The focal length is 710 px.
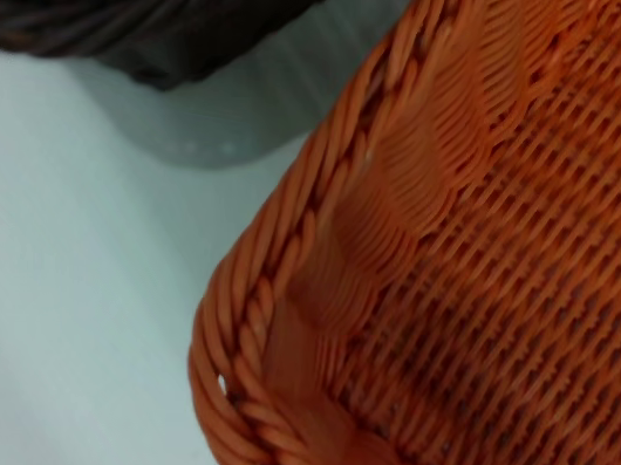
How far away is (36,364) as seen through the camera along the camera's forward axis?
0.729 feet

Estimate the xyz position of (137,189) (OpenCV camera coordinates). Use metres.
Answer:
(-0.057, -0.014, 0.236)

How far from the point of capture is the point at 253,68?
0.815 ft

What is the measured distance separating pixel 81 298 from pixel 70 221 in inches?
0.98

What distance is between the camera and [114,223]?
232mm

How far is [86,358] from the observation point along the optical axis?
0.224 meters

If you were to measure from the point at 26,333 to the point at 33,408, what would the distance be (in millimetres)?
23

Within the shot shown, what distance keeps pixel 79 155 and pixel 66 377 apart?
72 mm

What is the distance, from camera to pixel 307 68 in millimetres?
251

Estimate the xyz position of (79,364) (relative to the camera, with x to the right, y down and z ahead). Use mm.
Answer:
(-72, 41, 224)

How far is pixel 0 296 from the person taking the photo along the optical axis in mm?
223

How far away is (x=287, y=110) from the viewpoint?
24.8cm

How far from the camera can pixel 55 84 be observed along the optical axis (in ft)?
0.782

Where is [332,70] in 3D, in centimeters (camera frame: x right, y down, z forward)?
(0.8, -5.7, 25.3)

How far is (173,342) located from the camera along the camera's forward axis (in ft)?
0.748

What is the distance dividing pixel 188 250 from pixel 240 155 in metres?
0.037

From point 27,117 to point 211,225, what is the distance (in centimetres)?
6.9

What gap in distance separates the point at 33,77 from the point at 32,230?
0.051 metres
